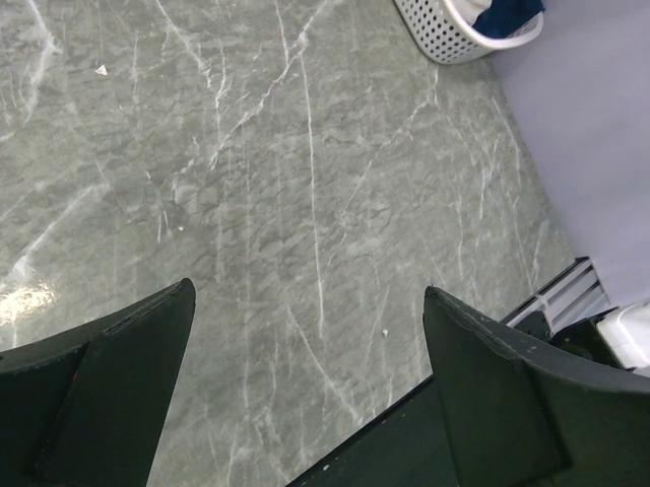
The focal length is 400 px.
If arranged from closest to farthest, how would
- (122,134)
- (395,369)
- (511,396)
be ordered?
(511,396) → (122,134) → (395,369)

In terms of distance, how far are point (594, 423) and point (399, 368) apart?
411 mm

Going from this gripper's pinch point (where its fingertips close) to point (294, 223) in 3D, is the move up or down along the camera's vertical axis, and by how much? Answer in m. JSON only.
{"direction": "up", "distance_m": 0.041}

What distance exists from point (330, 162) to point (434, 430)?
32.6 cm

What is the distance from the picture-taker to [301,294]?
40.7 centimetres

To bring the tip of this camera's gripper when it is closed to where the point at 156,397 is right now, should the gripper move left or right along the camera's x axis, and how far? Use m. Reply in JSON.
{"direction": "left", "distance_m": 0.044}

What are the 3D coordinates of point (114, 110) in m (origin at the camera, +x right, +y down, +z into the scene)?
(-0.188, -0.122, 0.353)

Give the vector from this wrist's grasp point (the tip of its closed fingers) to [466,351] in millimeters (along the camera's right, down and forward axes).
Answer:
(44, 10, -45)

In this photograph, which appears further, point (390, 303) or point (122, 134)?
point (390, 303)

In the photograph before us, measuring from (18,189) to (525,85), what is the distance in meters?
0.708

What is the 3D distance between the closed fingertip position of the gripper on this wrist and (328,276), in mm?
278

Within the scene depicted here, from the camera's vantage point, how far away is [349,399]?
40.9cm

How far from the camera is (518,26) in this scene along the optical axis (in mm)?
620

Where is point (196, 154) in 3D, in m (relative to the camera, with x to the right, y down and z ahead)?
(-0.122, -0.088, 0.382)

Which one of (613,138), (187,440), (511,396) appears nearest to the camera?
(511,396)

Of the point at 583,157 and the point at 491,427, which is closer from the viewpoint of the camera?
the point at 491,427

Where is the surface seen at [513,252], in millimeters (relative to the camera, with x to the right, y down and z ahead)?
(283, 9, 590)

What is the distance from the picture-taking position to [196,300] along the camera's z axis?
0.355 meters

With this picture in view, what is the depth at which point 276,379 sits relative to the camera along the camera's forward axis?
0.376m

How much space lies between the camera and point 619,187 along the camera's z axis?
61.1cm

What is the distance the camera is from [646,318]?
375 millimetres

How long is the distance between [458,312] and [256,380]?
0.291 meters

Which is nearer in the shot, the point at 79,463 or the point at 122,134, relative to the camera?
the point at 79,463

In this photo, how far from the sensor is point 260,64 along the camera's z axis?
440 mm

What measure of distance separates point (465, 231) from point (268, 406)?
34.9 centimetres

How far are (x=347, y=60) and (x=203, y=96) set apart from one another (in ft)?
0.675

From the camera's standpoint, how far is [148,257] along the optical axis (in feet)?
1.124
